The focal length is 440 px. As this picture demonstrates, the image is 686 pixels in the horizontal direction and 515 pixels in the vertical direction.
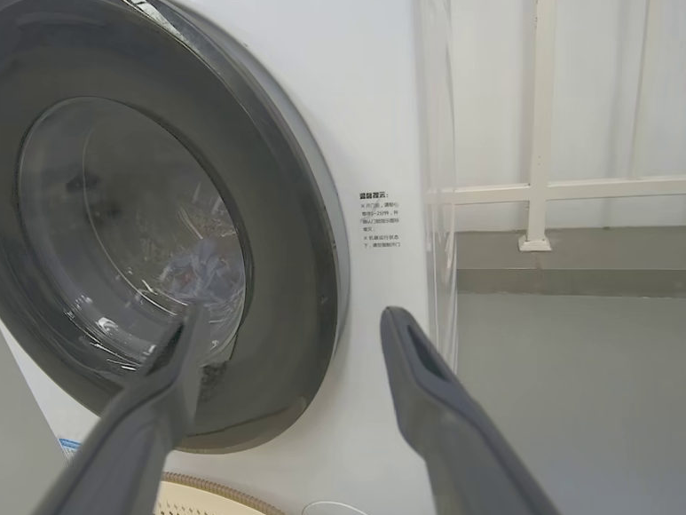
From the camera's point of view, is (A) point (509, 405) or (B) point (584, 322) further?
(B) point (584, 322)

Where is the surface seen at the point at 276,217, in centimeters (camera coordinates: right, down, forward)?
(-4.8, -2.9, 31.2)

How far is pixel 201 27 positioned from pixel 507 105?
88.1 cm

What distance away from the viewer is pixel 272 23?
29.4 centimetres

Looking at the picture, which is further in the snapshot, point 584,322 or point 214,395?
point 584,322

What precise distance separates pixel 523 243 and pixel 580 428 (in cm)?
48.3

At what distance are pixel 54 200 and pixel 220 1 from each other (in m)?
0.306

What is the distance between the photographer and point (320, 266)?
316 millimetres

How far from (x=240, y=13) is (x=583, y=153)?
94.4 centimetres

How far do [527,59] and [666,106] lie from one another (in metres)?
0.290

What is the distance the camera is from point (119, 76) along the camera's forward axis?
1.037ft

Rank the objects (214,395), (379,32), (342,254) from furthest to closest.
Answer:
1. (214,395)
2. (342,254)
3. (379,32)

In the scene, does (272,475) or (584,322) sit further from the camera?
(584,322)

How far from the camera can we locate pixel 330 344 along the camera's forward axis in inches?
13.44

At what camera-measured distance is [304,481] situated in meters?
0.478

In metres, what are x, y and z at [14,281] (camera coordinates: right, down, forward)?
(-0.379, 0.029, 0.454)

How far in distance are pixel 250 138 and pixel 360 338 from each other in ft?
0.639

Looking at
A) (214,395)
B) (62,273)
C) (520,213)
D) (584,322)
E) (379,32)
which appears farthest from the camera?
(520,213)

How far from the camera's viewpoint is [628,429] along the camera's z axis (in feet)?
2.313

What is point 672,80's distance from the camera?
930 millimetres

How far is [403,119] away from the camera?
302 millimetres

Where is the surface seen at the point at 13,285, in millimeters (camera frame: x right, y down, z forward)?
(-381, 34, 454)

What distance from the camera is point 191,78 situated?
0.287 m
